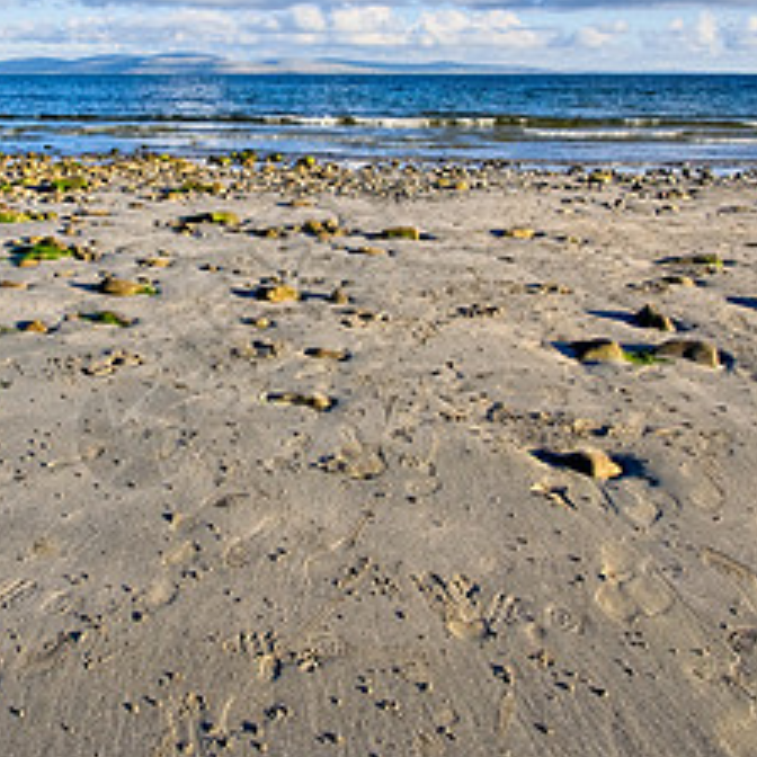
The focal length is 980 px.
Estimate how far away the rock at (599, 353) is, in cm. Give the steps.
Opposite edges: (577, 354), (627, 354)
Actual size ~ 35.4 cm
Size in the image = 627 - 577 = 50 px
Depth = focal length * actual size / size in the image = 980 * 35.4 / 50 = 693.8 cm
